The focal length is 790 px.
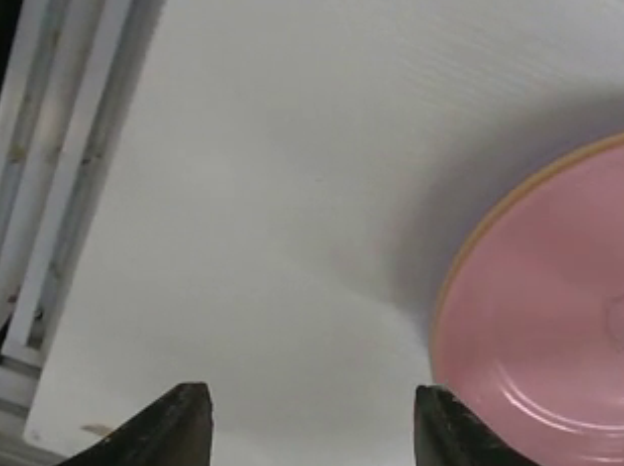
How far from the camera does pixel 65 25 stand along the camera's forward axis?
362mm

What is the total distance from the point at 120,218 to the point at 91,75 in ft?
0.213

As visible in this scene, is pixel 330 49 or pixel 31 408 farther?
pixel 31 408

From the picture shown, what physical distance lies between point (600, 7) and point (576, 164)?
67 mm

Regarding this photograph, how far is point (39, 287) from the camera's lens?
404 millimetres

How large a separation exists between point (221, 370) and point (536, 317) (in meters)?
0.161

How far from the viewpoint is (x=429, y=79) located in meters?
0.339

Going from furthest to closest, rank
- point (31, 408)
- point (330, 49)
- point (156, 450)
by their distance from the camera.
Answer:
point (31, 408)
point (330, 49)
point (156, 450)

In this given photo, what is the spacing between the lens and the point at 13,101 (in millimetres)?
383

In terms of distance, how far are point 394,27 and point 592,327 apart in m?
0.164

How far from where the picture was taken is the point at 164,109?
1.149ft

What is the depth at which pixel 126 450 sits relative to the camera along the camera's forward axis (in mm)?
104

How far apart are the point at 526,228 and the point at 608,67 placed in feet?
0.247

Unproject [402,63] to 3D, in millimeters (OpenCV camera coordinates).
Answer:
(38, -71, 337)

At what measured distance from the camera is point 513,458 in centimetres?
9.7

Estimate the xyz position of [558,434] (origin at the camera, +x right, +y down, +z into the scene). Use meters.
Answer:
(0.123, 0.101, 0.380)

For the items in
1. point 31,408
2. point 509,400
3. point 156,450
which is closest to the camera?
point 156,450

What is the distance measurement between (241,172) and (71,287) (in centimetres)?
10.7

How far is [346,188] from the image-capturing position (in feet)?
1.182

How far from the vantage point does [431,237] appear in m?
0.367

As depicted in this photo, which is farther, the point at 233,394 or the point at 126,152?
the point at 233,394

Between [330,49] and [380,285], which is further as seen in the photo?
[380,285]

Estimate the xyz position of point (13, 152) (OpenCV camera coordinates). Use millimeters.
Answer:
(-146, -39, 391)
